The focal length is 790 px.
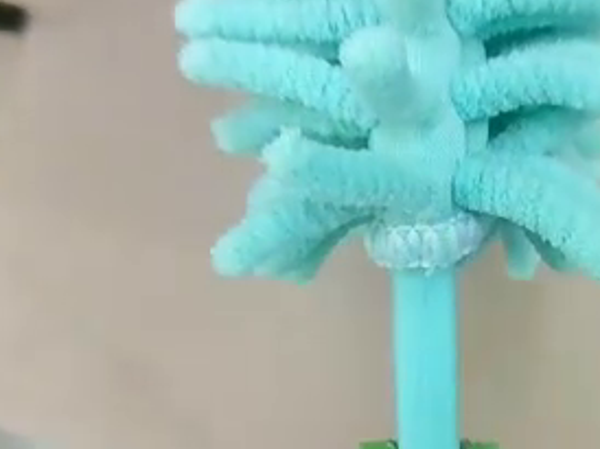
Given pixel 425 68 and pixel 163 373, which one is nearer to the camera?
pixel 425 68

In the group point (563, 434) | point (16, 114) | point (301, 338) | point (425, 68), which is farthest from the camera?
point (16, 114)

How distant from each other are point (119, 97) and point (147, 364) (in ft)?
0.361

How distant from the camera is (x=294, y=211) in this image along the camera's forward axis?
0.113 metres

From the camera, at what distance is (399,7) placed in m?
0.102

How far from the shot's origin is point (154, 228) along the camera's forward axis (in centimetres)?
31.9

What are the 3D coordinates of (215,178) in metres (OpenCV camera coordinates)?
(-0.033, -0.018, 0.309)

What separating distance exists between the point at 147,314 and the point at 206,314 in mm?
27

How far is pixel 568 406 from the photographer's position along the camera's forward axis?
0.279 meters

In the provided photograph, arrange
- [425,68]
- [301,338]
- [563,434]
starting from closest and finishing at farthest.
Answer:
1. [425,68]
2. [563,434]
3. [301,338]

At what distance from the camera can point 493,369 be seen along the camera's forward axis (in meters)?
0.286

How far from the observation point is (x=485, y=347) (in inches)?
11.26

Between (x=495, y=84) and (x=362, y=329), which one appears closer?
(x=495, y=84)

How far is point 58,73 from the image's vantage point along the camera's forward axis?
0.325 metres

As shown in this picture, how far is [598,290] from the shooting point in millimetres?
272

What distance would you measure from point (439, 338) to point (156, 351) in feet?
0.739

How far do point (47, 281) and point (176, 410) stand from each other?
8.0 centimetres

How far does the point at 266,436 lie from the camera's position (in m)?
0.313

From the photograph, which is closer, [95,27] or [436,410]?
[436,410]

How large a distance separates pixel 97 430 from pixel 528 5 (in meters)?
0.288

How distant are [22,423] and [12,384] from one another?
1.9 cm

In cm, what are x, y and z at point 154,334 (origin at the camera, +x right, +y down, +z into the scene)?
(-6.1, 4.4, 32.3)

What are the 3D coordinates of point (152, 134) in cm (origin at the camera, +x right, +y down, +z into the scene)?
(-6.0, -3.6, 31.5)
